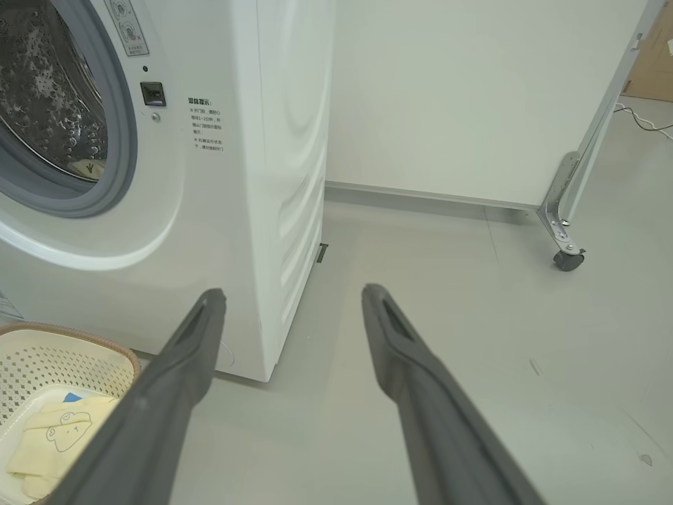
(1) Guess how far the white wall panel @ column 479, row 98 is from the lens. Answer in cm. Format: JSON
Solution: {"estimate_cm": 86.3}
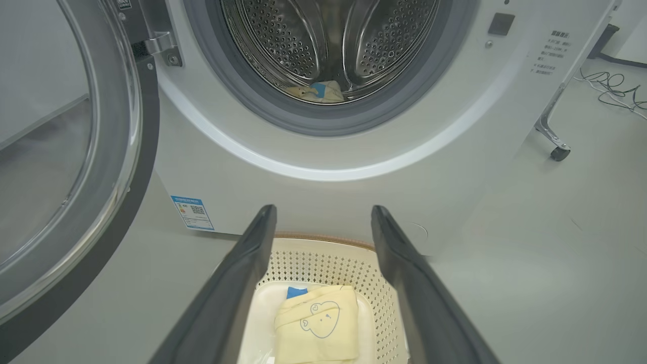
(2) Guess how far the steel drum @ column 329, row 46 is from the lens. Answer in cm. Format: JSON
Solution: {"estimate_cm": 33.0}
